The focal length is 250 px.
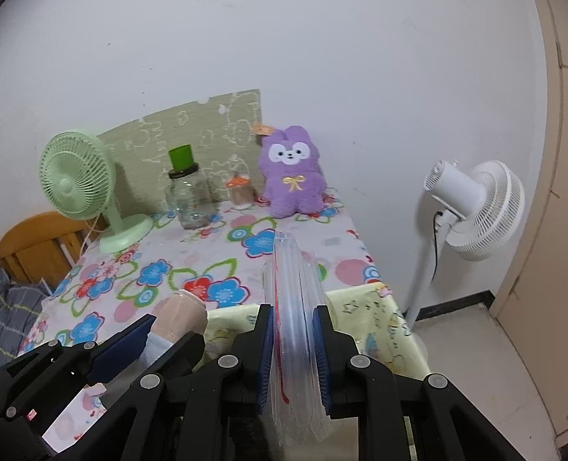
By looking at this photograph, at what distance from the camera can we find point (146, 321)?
12.0 centimetres

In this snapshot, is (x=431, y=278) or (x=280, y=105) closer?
(x=280, y=105)

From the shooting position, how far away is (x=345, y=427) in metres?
0.138

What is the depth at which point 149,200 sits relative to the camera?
66.4cm

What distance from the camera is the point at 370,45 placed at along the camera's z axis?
48.5 cm

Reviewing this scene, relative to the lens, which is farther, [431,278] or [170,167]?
[431,278]

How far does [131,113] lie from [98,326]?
53.0 cm

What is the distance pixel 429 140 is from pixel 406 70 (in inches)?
8.46

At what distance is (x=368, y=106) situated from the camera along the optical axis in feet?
1.867

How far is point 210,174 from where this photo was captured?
0.643 meters

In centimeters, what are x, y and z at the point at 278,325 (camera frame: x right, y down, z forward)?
(-0.2, 4.2, 10.7)

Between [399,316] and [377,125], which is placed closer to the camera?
[399,316]

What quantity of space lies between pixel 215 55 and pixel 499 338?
1568mm

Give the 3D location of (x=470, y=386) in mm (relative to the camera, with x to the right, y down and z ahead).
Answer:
(770, 628, 683)

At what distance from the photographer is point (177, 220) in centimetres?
61.7

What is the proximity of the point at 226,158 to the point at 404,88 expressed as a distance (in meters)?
0.507

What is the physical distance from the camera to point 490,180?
0.475 metres

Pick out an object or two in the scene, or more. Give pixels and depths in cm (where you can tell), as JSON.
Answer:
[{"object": "purple plush rabbit", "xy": [292, 181], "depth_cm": 52.4}, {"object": "wooden chair", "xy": [35, 243]}, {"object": "yellow patterned fabric box", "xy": [377, 309], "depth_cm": 20.9}, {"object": "white floor fan", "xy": [476, 210], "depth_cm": 49.8}, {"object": "roll", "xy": [181, 313], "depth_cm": 12.5}]
